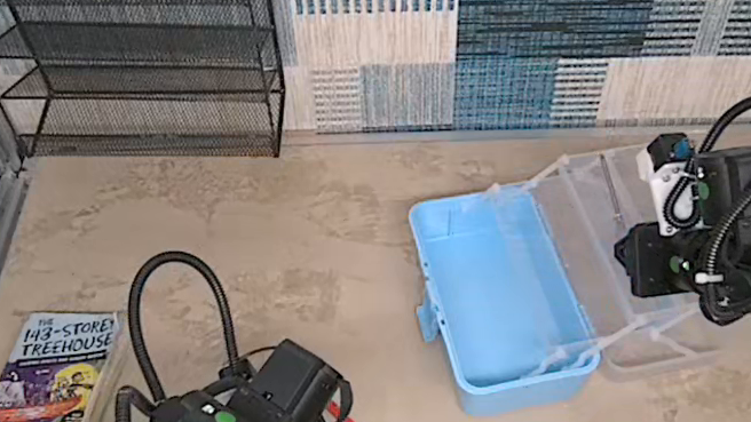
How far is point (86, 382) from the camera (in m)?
0.964
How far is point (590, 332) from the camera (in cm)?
94.4
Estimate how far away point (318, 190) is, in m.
1.179
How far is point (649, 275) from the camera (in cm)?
79.4
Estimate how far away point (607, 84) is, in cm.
122.0
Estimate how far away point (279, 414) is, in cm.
66.2
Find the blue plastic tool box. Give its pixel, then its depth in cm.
(504, 311), 105.0 cm
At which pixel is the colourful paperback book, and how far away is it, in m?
(46, 398), 0.949 m
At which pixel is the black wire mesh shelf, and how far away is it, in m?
(165, 47), 1.162 m
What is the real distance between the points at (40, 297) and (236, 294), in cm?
24.4
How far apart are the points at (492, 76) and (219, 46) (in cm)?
37.3
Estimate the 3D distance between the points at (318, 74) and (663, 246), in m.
0.580
